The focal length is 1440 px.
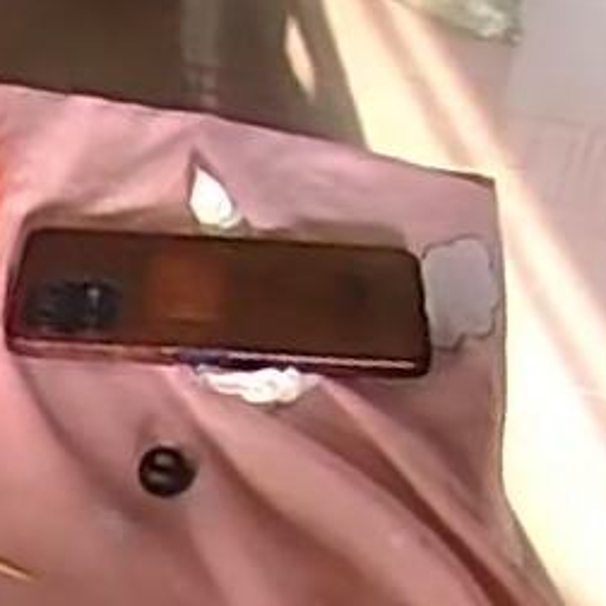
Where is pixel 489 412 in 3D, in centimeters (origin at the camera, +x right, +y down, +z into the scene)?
(7.1, 4.2, 55.2)

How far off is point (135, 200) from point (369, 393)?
150mm

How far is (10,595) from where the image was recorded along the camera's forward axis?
0.468 m

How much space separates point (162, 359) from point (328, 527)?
0.096 meters

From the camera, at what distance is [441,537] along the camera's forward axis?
48.3 centimetres

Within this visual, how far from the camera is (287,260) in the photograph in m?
0.597

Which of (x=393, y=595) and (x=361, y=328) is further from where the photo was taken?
(x=361, y=328)

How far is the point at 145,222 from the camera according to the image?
0.611 metres

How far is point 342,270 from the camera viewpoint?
59.1 centimetres

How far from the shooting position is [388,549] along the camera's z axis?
48.6 centimetres

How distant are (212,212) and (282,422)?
0.126 m

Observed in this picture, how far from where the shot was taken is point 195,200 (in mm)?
626

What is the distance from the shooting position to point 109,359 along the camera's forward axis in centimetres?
54.4

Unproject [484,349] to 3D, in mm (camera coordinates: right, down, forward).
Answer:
(72, 19, 577)

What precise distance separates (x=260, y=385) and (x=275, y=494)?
4.4 centimetres

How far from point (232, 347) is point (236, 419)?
0.032m

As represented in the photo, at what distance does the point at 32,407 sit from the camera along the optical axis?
0.530 m

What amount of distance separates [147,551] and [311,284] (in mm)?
146

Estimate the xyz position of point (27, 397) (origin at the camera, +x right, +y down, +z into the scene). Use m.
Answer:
(-0.103, 0.036, 0.533)
